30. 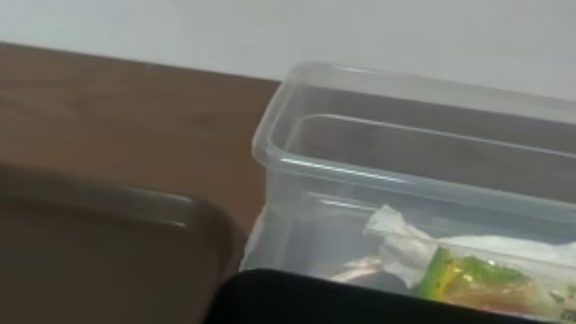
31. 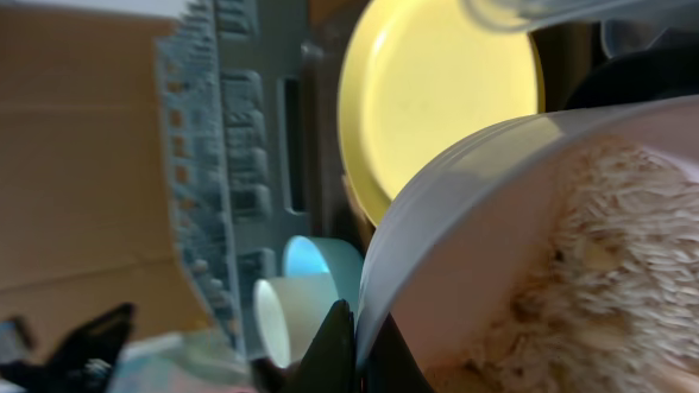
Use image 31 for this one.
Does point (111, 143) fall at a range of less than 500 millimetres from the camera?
no

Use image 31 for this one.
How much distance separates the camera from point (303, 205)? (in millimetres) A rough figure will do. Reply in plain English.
From where the picture was taken, point (303, 205) is about 437 millimetres away.

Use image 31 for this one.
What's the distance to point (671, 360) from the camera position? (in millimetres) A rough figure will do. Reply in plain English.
In camera coordinates, point (671, 360) has a depth of 118 millimetres.

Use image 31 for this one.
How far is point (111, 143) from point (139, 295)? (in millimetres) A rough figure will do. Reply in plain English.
The distance from point (111, 143) to point (139, 295) is 392 millimetres.

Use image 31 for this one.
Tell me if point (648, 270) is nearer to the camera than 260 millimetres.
yes

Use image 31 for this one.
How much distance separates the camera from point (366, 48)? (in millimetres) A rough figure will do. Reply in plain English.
The distance between the lens and point (366, 48) is 294 millimetres.

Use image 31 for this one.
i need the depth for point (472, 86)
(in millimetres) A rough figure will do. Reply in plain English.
The range from the camera to point (472, 86) is 224 millimetres.

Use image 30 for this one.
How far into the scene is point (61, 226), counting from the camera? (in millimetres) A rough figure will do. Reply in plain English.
Along the camera's viewing axis, point (61, 226) is 391 millimetres out.

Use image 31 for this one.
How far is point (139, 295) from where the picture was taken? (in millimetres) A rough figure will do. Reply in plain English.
The camera sees point (139, 295) at a depth of 1001 millimetres.

